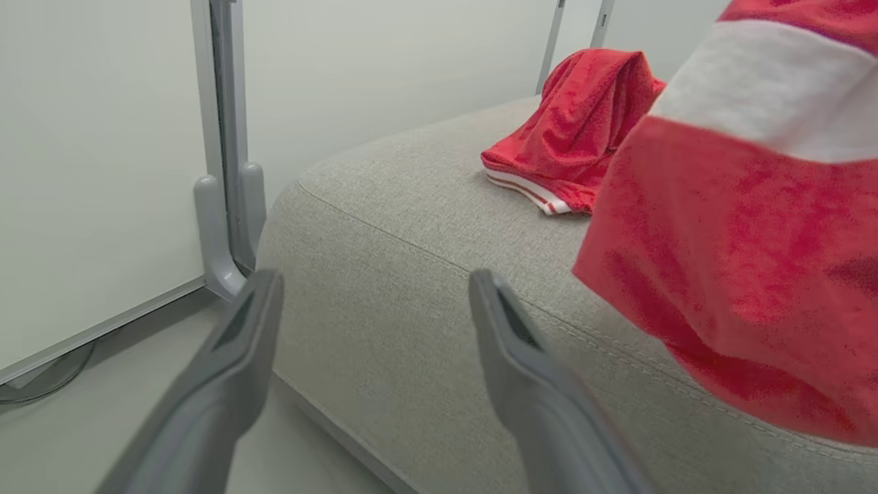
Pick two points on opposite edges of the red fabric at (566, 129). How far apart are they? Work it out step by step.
True span ≈ 11.2 cm
Edge pixels: (536, 182), (613, 50)
Span in the image = √((613 − 536)² + (182 − 50)²) = 153 px
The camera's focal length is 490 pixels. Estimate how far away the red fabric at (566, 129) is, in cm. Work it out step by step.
Depth = focal length × true span / span in the image = 490 × 11.2 / 153 = 35.9 cm
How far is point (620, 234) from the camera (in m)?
0.20
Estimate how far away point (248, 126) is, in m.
0.72
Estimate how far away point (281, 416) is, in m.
0.64
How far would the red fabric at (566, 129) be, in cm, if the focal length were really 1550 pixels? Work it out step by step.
Depth = focal length × true span / span in the image = 1550 × 11.2 / 153 = 113.5 cm
